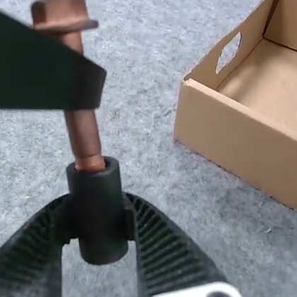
(1) Give me the range from the camera to the bolt located at <78, 127>.
Solution: 108 millimetres
(2) Guess how far the sleeve located at <97, 187> is from the lens.
Solution: 110 millimetres
(3) the point at <119, 28> vs the point at <216, 285>, which is further away
Solution: the point at <119, 28>
(4) From the camera, how far is the point at <230, 47>?
Solution: 322 millimetres
